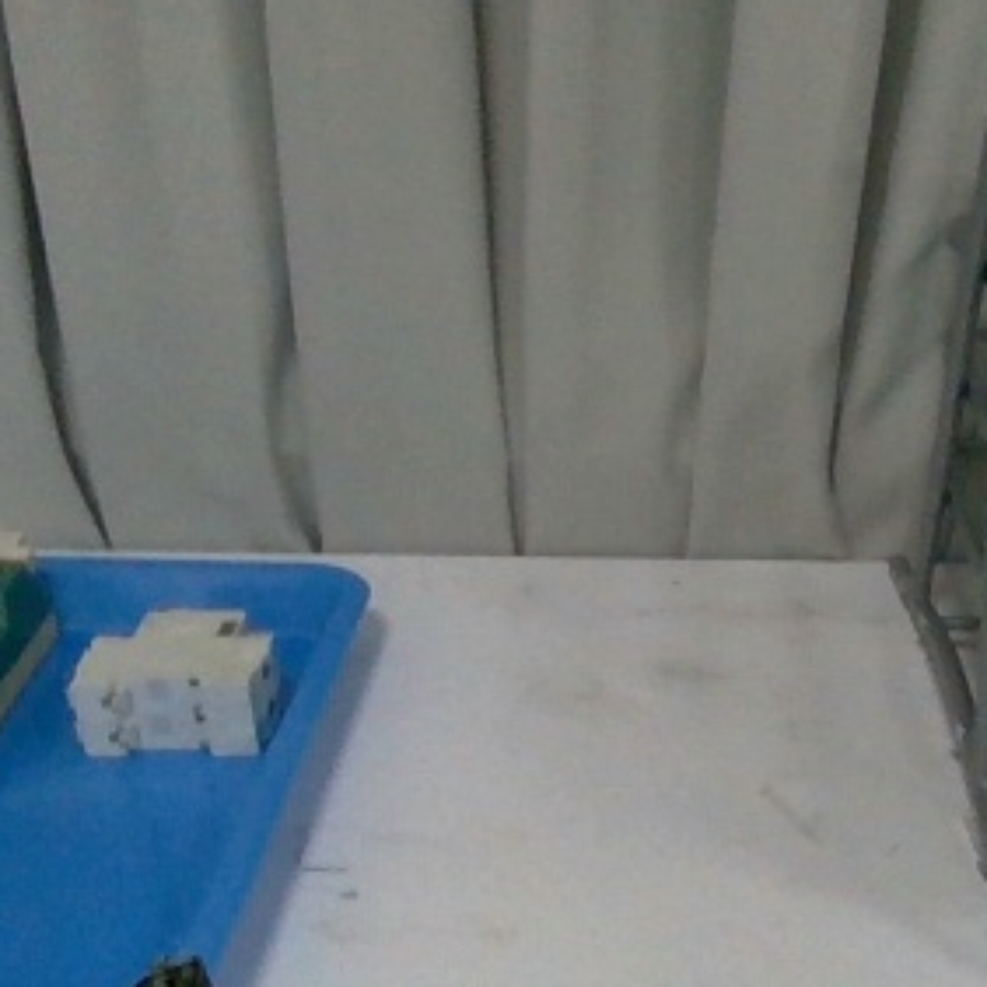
- Would the white blocky component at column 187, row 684 be narrow enough to fit between fingers spread 12 centimeters apart?
= Yep
- To be horizontally centred in the wrist-camera photo, does the white blocky component need to move right or left?
= right
